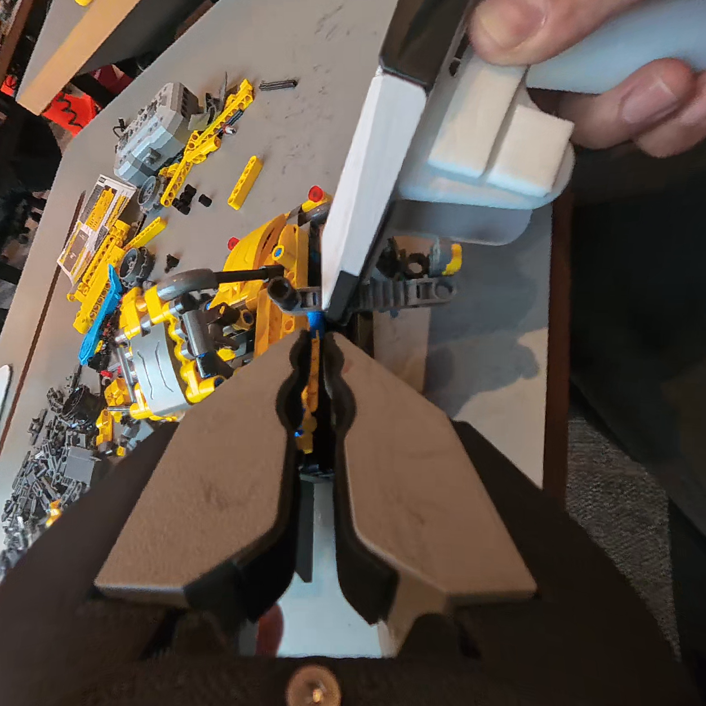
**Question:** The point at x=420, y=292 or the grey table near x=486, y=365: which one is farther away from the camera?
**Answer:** The grey table near x=486, y=365.

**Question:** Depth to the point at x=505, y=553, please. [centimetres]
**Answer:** 6.9 centimetres.

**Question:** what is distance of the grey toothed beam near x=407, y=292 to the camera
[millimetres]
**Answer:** 144 millimetres.

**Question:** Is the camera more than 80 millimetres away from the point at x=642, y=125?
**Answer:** Yes.

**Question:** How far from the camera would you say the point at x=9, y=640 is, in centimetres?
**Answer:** 5.3 centimetres.

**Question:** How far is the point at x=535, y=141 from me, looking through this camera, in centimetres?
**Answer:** 12.9 centimetres.

